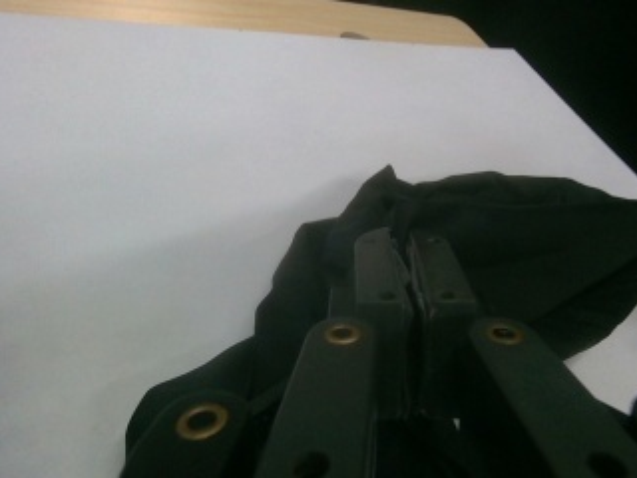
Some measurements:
the spot at column 128, row 110 distance to camera: 26.0 cm
the spot at column 309, row 102 distance to camera: 32.7 cm
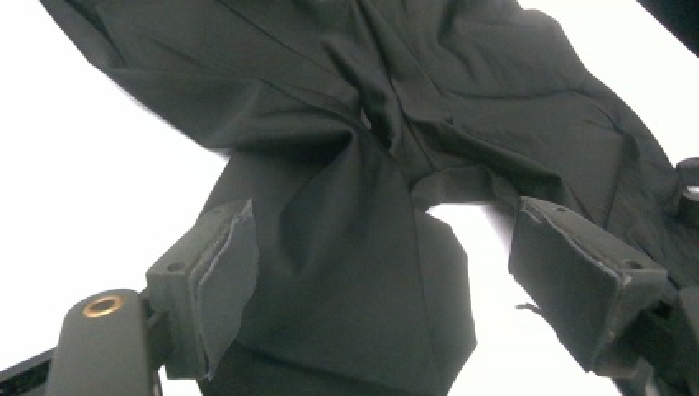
the black cloth at pixel column 345, row 273 distance to camera: 15.6 cm
the spot at column 188, row 93 distance to camera: 16.7 cm
